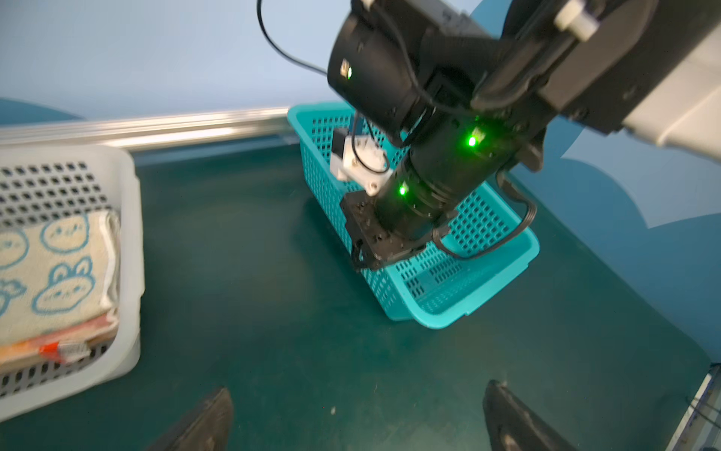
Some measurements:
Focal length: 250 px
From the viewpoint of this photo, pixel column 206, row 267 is 33.6 centimeters away.
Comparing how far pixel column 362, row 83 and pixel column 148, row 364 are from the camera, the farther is pixel column 148, row 364.
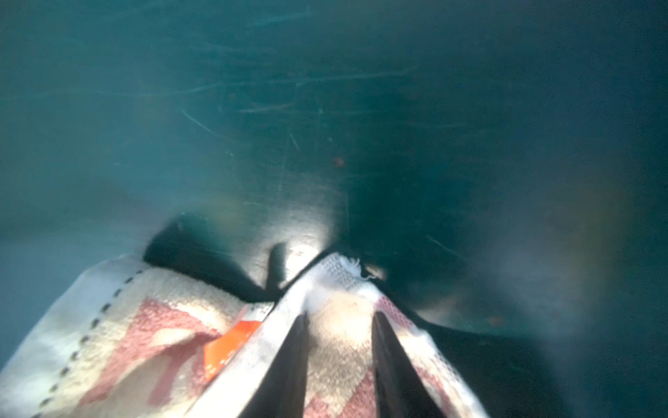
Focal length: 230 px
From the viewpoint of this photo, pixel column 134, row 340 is 8.7 centimeters away.
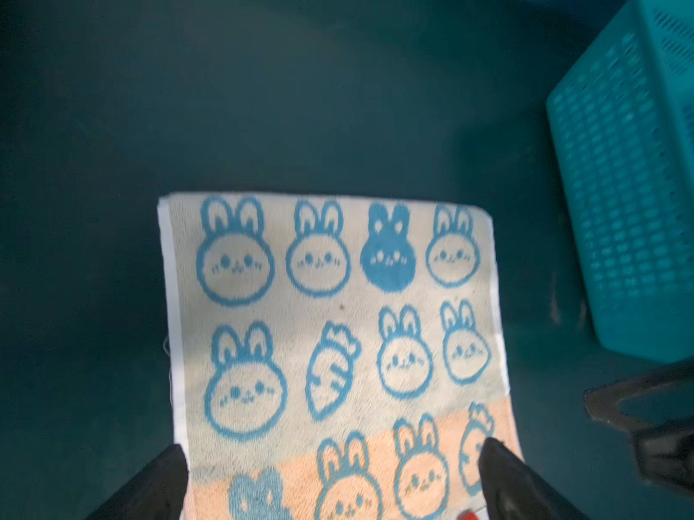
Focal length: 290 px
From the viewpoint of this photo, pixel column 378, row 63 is 26.6 centimeters away.
